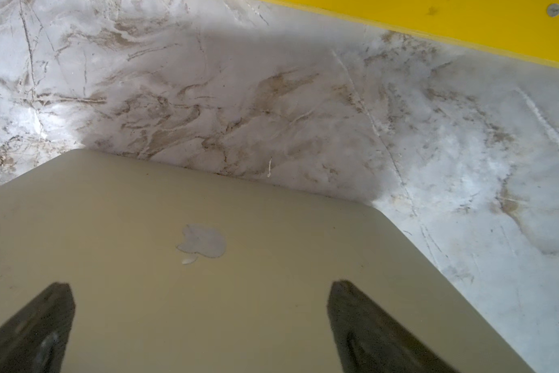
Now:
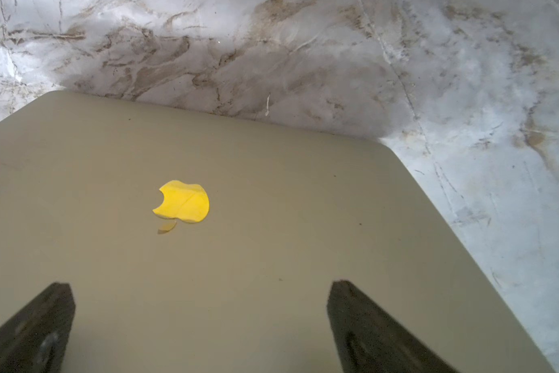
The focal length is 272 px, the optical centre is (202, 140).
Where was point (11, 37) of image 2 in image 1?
[39, 99]
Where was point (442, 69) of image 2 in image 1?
[424, 142]
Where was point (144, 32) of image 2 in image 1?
[159, 100]
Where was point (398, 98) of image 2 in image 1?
[386, 166]
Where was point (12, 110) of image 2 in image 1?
[36, 163]
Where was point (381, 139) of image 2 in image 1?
[372, 201]
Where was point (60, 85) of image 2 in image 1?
[81, 143]
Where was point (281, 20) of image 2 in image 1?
[281, 95]
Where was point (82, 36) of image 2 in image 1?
[104, 101]
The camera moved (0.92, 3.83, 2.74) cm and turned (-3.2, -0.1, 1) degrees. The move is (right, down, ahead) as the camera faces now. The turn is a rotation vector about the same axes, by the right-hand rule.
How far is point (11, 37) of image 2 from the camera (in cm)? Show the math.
Same point in image 1: (39, 99)
Lens distortion: small, but non-square pixels can throw off triangulation
Depth by eye ≈ 26.2 cm
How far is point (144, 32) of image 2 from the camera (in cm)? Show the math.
Same point in image 1: (159, 100)
Lens distortion: small, but non-square pixels can throw off triangulation
Depth by eye ≈ 24.7 cm
